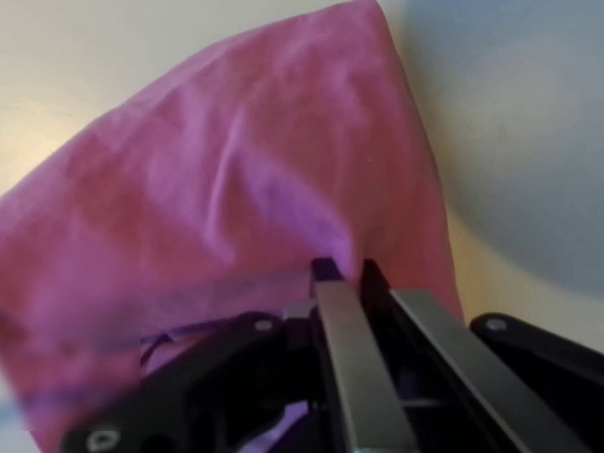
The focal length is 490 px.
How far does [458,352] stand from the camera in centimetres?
10.5

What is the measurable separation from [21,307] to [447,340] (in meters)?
0.150

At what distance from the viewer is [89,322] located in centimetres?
17.6

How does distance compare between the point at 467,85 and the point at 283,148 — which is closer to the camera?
the point at 283,148

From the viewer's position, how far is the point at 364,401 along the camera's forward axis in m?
0.086

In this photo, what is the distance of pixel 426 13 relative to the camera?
0.756ft

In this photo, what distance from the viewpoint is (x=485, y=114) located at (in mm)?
233

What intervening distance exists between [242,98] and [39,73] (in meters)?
0.091

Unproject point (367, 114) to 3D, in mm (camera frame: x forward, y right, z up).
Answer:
(173, 22, 39)

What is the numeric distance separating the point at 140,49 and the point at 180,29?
0.019 m

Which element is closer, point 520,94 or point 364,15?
point 364,15

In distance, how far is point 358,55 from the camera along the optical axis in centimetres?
18.0

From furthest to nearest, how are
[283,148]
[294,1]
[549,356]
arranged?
[294,1], [283,148], [549,356]

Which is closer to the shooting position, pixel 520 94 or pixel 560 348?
pixel 560 348

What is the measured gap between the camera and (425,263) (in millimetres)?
175

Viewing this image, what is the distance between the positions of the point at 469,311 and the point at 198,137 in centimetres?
14.2

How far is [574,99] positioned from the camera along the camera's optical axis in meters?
0.243

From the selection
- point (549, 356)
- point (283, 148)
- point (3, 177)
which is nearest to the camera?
point (549, 356)

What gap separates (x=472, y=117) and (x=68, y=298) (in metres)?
0.189

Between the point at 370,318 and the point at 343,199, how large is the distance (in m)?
0.040

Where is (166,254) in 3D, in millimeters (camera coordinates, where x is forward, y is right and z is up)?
(171, -48, -10)

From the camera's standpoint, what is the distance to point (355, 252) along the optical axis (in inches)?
6.40

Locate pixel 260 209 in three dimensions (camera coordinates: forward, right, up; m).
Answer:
(0.169, -0.014, 0.006)
